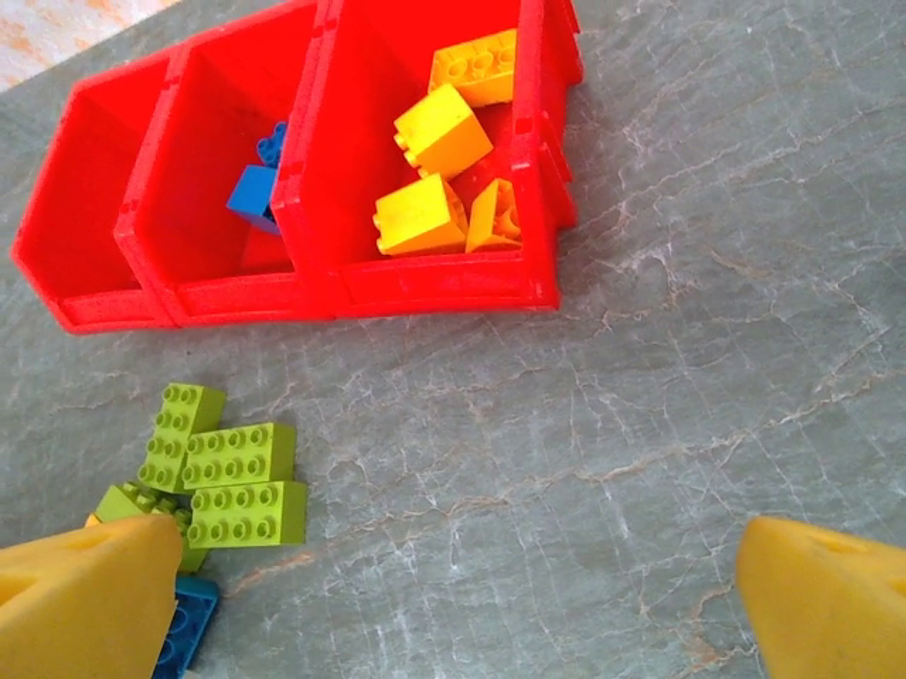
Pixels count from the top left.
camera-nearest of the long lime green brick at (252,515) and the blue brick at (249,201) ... the long lime green brick
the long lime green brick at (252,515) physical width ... 32 millimeters
